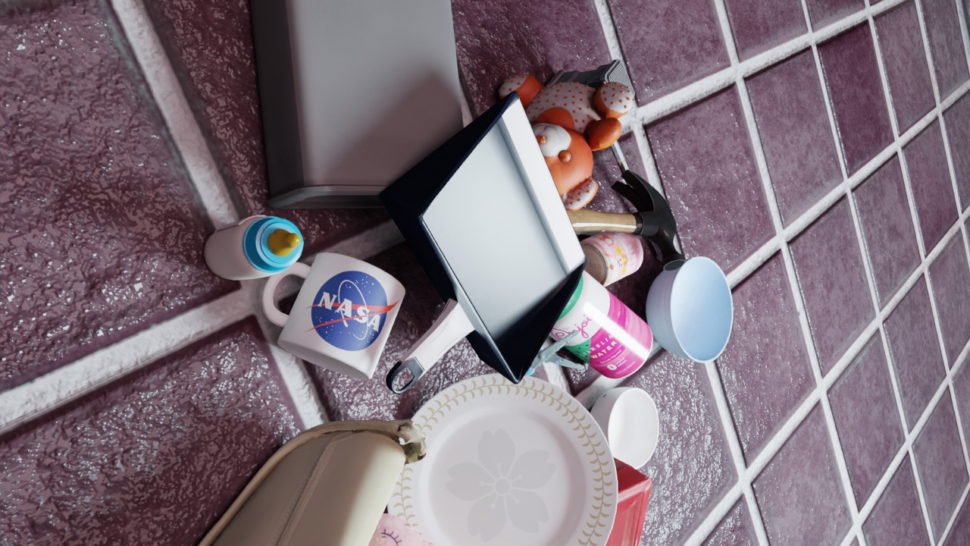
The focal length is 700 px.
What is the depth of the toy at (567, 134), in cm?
79.8
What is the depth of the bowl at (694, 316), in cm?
99.8
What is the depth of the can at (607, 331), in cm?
86.6
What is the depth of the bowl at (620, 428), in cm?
91.8
